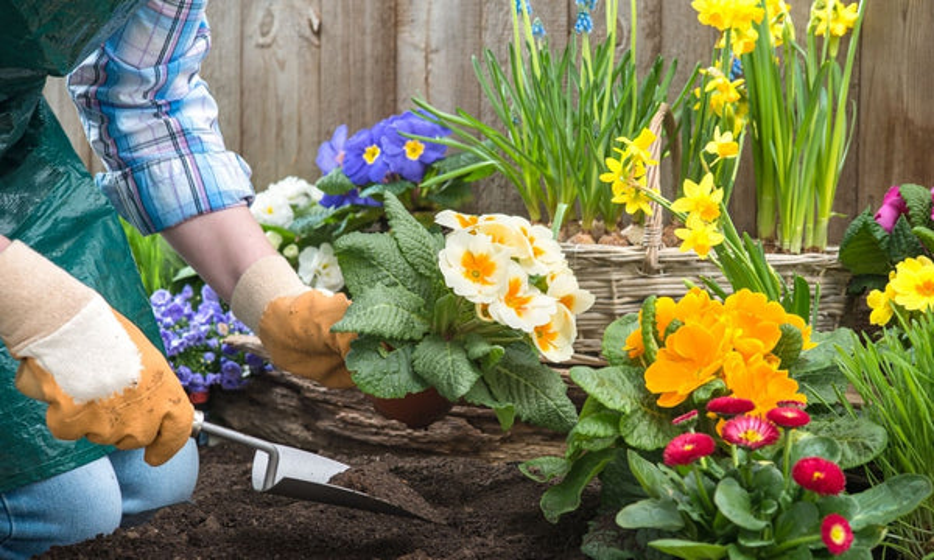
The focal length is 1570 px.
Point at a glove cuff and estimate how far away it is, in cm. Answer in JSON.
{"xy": [263, 288], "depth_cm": 155.4}
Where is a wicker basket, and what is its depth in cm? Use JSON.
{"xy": [677, 268], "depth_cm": 176.0}
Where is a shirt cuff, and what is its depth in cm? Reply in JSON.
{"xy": [178, 189], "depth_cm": 160.5}
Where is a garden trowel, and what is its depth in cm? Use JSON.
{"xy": [301, 473], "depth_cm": 149.8}
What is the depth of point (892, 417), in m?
1.28
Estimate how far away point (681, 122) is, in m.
1.90
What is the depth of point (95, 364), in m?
1.30
